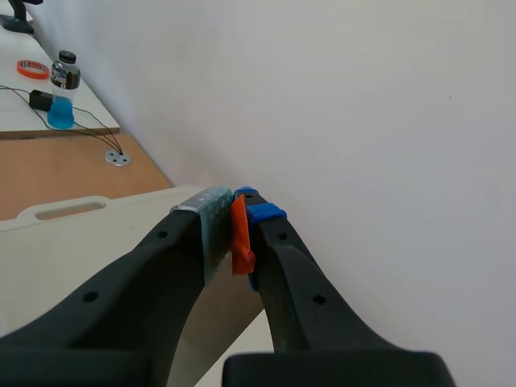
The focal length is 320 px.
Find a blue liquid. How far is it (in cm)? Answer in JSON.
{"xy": [60, 117], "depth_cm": 91.2}
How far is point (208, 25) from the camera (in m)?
0.76
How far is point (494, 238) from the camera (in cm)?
49.3
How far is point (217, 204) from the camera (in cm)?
11.5
